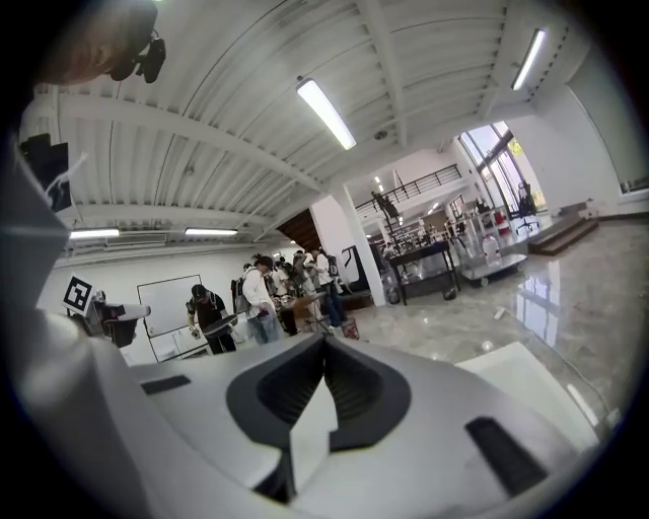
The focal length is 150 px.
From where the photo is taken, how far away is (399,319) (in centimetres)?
206.2

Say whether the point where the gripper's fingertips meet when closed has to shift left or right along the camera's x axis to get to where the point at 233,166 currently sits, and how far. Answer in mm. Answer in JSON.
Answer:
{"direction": "left", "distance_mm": 1358}

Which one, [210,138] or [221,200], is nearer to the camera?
[210,138]

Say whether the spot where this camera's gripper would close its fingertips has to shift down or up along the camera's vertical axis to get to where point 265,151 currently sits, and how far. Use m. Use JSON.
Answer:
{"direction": "up", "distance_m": 1.593}

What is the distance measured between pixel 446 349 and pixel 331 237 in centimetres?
330.1

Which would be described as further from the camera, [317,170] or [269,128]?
[317,170]

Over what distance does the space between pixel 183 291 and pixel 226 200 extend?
1962 millimetres

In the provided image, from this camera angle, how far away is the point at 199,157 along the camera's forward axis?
1.462m

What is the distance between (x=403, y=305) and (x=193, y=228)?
4.256m

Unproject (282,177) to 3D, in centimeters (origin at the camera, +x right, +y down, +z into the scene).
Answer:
(-78.0, -151.7, 267.5)

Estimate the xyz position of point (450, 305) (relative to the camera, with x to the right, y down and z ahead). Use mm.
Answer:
(1826, 696, 1759)

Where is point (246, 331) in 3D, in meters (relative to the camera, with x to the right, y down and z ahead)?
(-1.834, 1.802, 3.234)

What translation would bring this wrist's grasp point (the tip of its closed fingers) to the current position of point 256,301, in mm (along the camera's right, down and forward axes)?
(-759, 455, 1516)

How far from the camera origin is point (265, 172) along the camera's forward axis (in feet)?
7.763

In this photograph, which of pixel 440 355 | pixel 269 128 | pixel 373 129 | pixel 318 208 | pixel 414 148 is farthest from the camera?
pixel 318 208

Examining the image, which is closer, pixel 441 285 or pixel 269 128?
pixel 269 128

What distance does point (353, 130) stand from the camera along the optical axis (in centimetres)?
196.4

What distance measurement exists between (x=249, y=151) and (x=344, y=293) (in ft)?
11.093

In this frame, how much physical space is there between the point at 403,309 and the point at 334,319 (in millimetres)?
1222

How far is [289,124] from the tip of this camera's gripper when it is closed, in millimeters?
2341

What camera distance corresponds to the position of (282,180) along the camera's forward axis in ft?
9.088

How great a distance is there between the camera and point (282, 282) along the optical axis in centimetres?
281.2

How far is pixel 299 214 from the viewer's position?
14.400 ft

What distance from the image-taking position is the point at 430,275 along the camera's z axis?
2.375 metres

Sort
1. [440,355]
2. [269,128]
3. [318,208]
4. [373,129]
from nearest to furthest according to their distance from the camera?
[440,355]
[269,128]
[373,129]
[318,208]

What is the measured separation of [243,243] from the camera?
439.4 cm

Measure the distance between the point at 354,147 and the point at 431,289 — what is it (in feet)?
10.060
